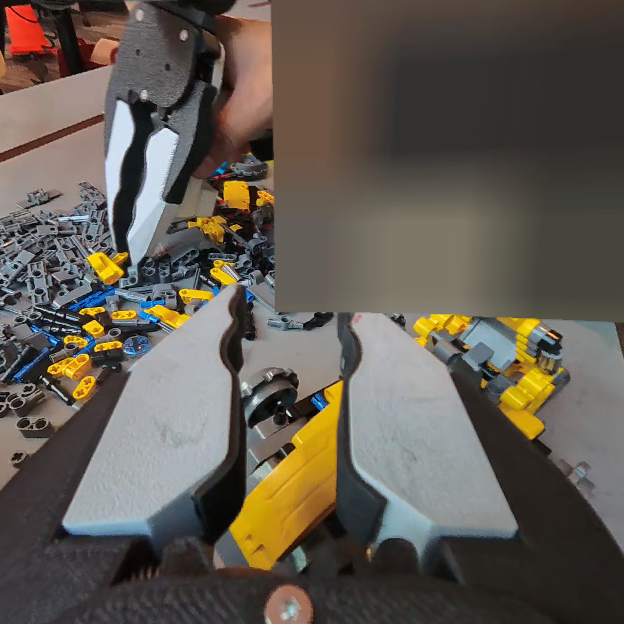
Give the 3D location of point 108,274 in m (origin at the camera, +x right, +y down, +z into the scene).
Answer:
(-0.143, -0.026, 0.279)

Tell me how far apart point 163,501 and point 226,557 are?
0.412ft

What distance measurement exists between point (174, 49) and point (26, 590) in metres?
0.257

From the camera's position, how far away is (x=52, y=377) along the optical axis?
0.217m

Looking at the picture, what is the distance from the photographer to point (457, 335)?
0.192m

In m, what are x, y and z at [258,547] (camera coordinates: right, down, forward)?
(-0.020, 0.087, 0.145)

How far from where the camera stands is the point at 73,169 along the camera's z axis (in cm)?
41.7

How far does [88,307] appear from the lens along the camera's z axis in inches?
10.35

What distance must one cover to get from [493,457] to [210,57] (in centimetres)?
24.6

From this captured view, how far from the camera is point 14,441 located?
7.62 inches

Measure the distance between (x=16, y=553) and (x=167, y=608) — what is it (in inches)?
1.06

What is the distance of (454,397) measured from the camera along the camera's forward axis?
8.8cm

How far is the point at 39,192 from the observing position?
365mm

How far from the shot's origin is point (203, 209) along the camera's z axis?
296mm

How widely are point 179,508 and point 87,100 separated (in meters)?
0.674

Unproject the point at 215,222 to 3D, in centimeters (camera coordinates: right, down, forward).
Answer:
(-8.6, -7.8, 35.5)

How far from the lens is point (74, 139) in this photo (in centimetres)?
46.8
